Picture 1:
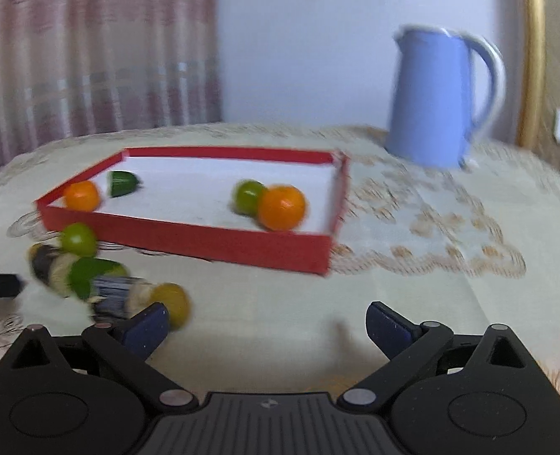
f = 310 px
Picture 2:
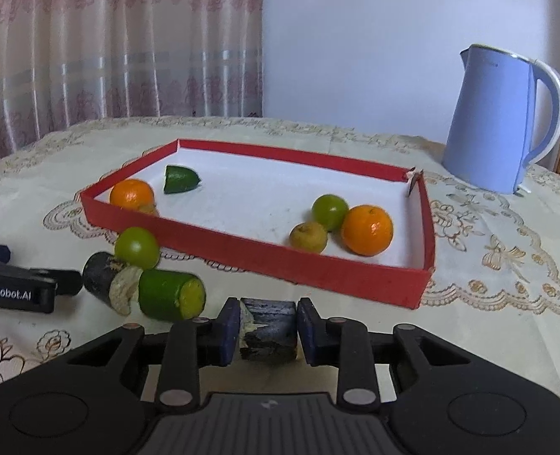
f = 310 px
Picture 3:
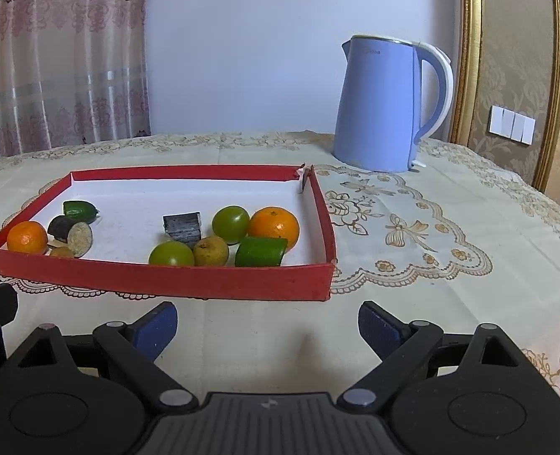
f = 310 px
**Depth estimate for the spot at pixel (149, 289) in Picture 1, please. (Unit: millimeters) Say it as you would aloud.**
One hundred seventy-three millimetres

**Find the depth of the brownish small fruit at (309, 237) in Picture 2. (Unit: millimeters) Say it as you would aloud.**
Two hundred thirty-five millimetres

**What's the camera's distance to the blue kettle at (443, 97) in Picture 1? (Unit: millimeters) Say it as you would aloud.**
Four hundred six millimetres

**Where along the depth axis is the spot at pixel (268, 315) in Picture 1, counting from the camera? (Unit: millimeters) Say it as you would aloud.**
One hundred ninety-one millimetres

